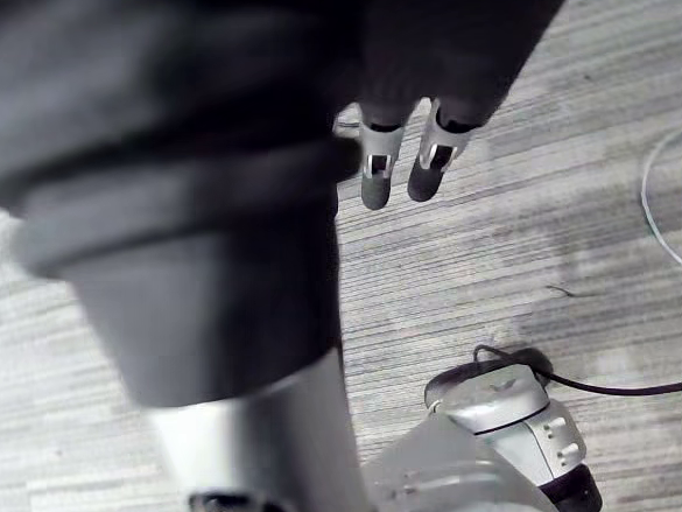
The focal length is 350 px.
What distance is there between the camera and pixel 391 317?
55.9cm

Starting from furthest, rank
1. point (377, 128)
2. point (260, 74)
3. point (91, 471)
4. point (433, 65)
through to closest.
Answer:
1. point (91, 471)
2. point (377, 128)
3. point (433, 65)
4. point (260, 74)

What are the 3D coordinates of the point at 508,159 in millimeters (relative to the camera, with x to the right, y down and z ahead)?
(251, -145, 543)

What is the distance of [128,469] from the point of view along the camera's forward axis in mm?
607

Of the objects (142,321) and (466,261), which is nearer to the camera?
(142,321)

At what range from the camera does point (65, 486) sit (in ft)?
2.071

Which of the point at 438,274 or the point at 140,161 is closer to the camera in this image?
the point at 140,161

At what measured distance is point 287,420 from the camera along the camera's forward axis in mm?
74

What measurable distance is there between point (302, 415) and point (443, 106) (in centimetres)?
8.1

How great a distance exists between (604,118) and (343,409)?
0.610 metres

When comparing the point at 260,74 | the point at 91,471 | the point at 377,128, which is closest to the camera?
the point at 260,74

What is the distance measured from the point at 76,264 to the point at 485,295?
0.544 metres

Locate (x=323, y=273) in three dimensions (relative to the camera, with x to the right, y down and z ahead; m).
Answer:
(-0.003, 0.003, 0.060)

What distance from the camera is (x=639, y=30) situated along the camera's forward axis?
51.6 cm

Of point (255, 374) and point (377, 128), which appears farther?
point (377, 128)

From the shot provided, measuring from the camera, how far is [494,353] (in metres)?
0.523

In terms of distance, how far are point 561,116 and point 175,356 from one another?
24.29 inches

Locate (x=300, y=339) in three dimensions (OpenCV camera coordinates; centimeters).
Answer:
(-0.9, 1.9, 7.9)

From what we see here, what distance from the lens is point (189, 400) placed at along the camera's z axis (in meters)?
0.076

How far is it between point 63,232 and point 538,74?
25.34 inches

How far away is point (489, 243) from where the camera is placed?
0.542m

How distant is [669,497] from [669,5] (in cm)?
68.1

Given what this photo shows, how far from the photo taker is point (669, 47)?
50.5cm
